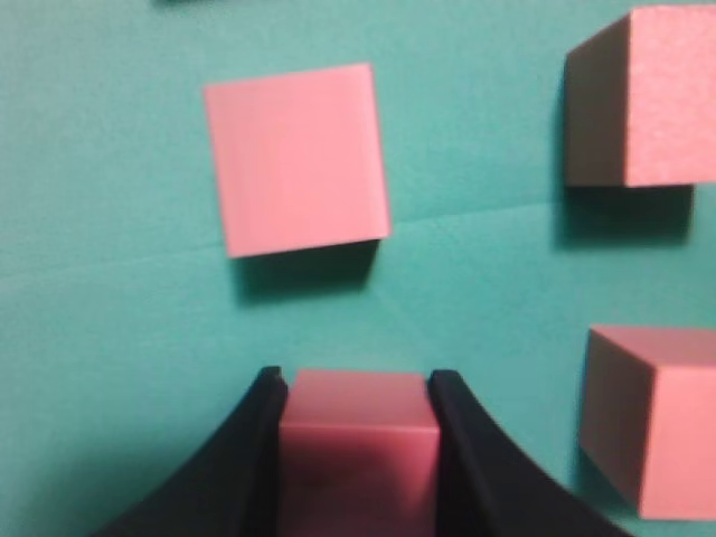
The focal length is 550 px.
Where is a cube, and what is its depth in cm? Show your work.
Pixel: (294, 134)
Edges: (287, 74), (310, 248)
Apparent size = √((310 − 287)² + (248 − 74)²) = 176 px
Real size ≈ 3.0 cm
Distance from the camera = focal length × real size ÷ apparent size = 550 × 3.0 ÷ 176 = 9.4 cm
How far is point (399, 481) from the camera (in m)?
0.097
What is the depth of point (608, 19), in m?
0.120
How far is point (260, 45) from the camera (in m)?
0.120
